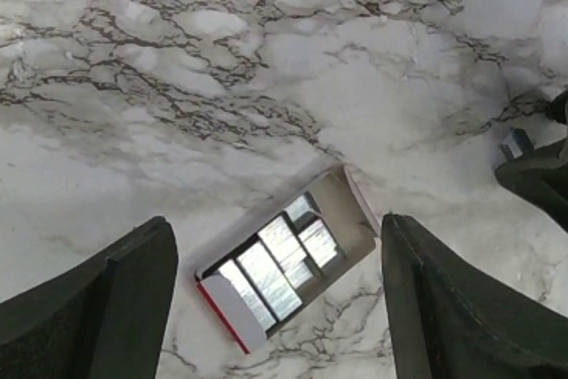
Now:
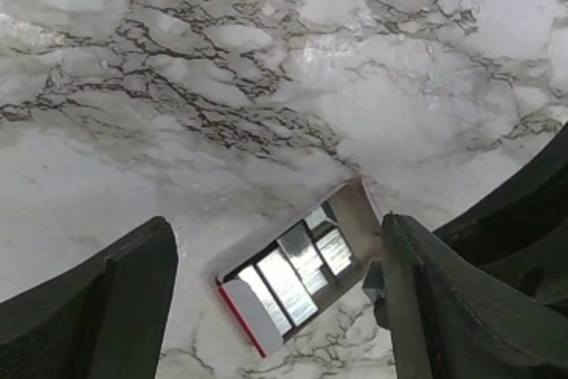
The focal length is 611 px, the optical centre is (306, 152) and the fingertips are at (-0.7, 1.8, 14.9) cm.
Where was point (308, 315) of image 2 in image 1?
[292, 308]
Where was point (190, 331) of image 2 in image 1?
[169, 329]
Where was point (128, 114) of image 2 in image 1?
[96, 107]
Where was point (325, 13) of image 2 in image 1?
out of view
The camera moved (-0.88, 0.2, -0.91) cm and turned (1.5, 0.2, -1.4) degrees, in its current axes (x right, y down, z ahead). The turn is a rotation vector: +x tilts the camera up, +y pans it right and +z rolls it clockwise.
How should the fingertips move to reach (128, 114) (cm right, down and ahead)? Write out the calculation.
Match in image 1: (96, 107)
Lens distortion: small
With the camera's turn undone = (96, 107) rotated by (-1.5, -0.2, 1.4) degrees = (95, 118)
Shift in x = 95 - 128 = -33 px
Pixels from centre = 95 - 306 = -211 px
Depth = (focal length * move right - pixels from centre * move ahead) / shift = (611 * (-0.88) - (-211) * (-0.91)) / (-33) = (-537.68 - 192.01) / (-33) = -729.69 / (-33) = 22.1 cm
Right of the camera = (x - centre x) * depth / focal length = (128 - 306) * 22.1 / 611 = -6.4 cm
Down from the camera = (y - centre y) * depth / focal length = (114 - 152) * 22.1 / 611 = -1.4 cm
Offset = (right, down, depth) - fingertips = (-6.4, -1.4, 22.1) - (-0.7, 1.8, 14.9) = (-5.7, -3.2, 7.2) cm
Would the fingertips close on that exact spot? no
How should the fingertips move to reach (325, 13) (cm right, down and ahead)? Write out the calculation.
Match in image 1: out of view, so can't triangulate
Depth by eye ≈ 25.1 cm
Right of the camera = (x - centre x) * depth / focal length = (325 - 306) * 25.1 / 611 = 0.8 cm
Down from the camera = (y - centre y) * depth / focal length = (13 - 152) * 25.1 / 611 = -5.7 cm
Offset = (right, down, depth) - fingertips = (0.8, -5.7, 25.1) - (-0.7, 1.8, 14.9) = (1.5, -7.5, 10.2) cm
Would the fingertips close on that exact spot? no
